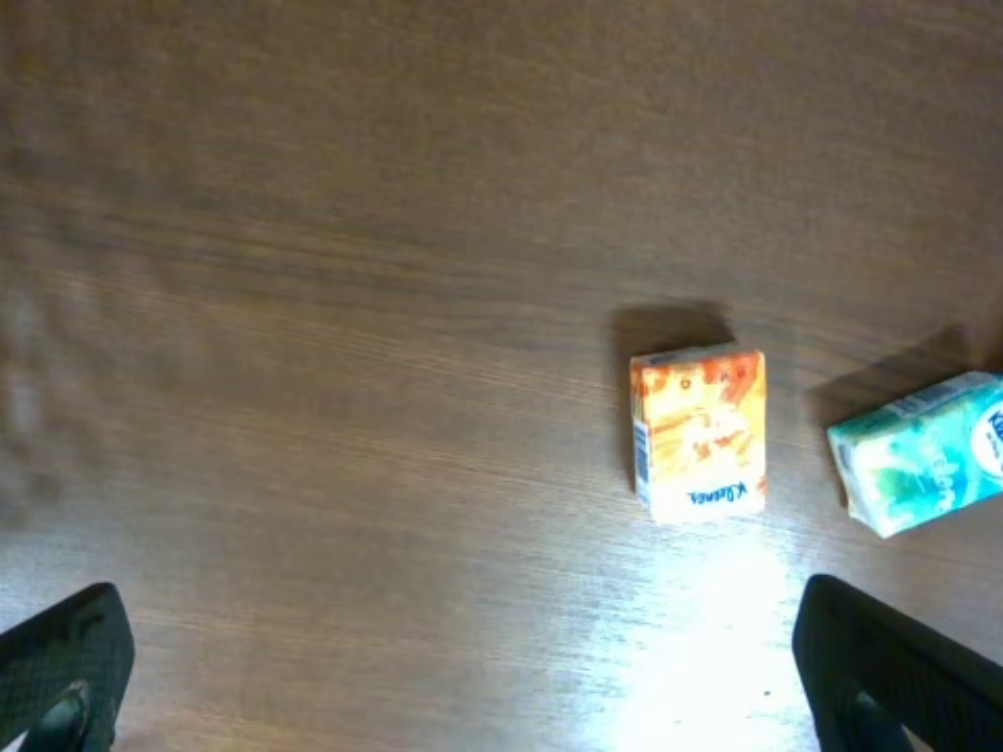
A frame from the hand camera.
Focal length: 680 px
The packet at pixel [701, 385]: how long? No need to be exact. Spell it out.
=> eight centimetres
